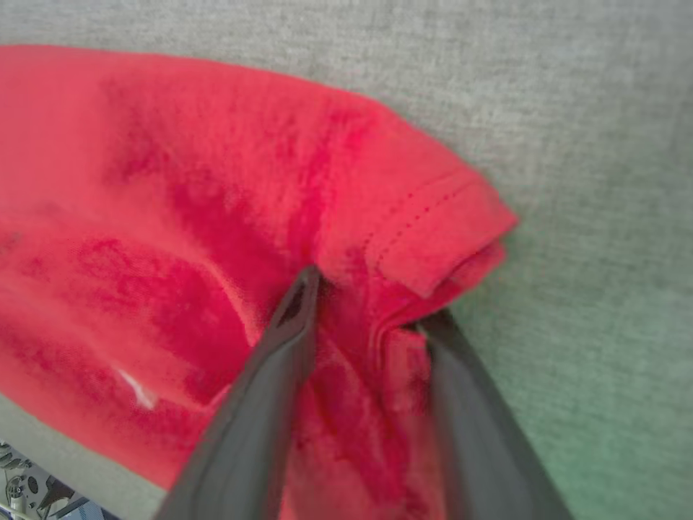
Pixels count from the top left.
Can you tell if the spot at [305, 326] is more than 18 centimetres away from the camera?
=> no
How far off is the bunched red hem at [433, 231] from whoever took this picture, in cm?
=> 7.7 centimetres
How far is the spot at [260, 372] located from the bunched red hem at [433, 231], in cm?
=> 4.8 centimetres
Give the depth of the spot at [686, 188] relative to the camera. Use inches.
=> 2.7 inches
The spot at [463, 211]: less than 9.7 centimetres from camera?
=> yes
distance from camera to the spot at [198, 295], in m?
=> 0.115 metres
